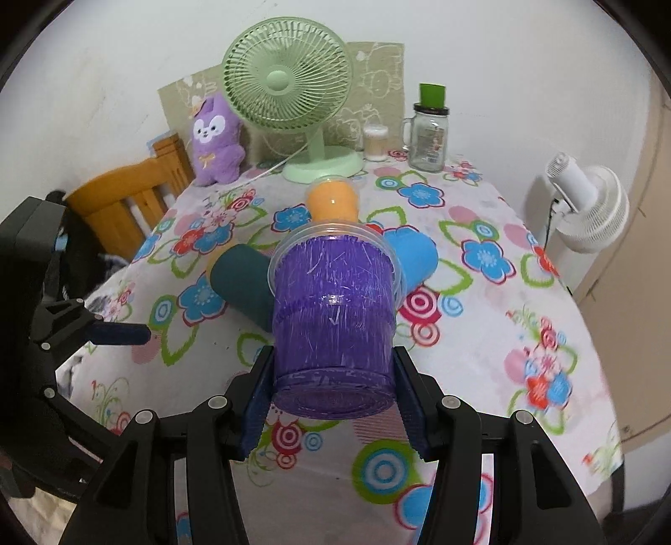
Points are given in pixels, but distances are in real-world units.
[request] I want to know how far the point at column 270, row 121 is from the point at column 218, row 281.
[reply] Approx. 29.0 centimeters.
[request] I want to know how far the point at column 322, row 452 is from the point at column 139, row 154.
[reply] Approx. 84.4 centimeters.
[request] I want to know how far the point at column 464, row 132 is from the point at column 237, row 412.
[reply] Approx. 72.8 centimeters.
[request] Looking at this photo, is the point at column 322, row 452 or the point at column 484, row 307 farther from where the picture was taken?
[reply] The point at column 484, row 307.
[request] distance camera the point at column 237, row 412
[reply] Approx. 7.0 centimeters.
[request] What is the distance between the camera and the point at column 464, row 132?
[reply] Approx. 51.8 centimeters.
